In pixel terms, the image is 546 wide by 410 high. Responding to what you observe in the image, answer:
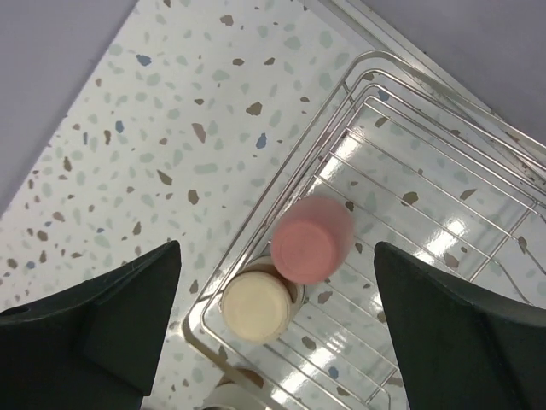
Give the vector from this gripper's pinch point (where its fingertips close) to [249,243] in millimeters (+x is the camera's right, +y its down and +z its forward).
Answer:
(-35, 22, 257)

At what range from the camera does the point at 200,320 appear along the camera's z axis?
43.4 cm

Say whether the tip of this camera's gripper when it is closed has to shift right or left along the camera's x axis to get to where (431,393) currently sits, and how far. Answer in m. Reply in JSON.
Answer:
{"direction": "right", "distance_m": 0.043}

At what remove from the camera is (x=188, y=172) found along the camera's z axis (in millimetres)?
418

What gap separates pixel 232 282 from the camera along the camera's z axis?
0.989ft

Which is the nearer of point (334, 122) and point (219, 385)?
point (334, 122)

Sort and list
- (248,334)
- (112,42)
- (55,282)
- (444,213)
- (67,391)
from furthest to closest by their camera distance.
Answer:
(55,282) > (112,42) > (444,213) > (248,334) > (67,391)

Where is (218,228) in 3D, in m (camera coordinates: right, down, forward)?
(-0.075, 0.023, 0.416)

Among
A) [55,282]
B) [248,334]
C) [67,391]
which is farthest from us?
[55,282]

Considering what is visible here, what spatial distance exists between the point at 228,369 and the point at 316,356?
117 mm

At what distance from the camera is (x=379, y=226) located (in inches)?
14.86

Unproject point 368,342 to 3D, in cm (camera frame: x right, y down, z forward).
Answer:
(10.5, 15.5, 39.2)

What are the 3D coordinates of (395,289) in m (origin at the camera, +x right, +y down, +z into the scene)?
(0.042, 0.029, 0.121)

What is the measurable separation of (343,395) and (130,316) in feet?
1.235

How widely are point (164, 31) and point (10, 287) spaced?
429mm

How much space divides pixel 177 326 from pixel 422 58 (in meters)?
0.440

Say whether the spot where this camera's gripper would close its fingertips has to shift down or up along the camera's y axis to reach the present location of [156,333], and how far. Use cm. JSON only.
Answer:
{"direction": "down", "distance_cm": 2.8}

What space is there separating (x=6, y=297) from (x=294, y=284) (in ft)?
1.504

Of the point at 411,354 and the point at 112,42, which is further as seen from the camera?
the point at 112,42

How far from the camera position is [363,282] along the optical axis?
38.7cm

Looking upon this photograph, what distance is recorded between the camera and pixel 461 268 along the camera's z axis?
364 mm

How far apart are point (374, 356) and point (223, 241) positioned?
22.6 centimetres

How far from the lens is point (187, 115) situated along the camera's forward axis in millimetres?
411

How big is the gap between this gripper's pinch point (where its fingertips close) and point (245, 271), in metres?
0.165

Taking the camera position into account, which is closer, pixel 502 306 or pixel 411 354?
pixel 502 306

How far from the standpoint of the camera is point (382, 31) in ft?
1.207

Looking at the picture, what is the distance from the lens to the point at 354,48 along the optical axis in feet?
1.203
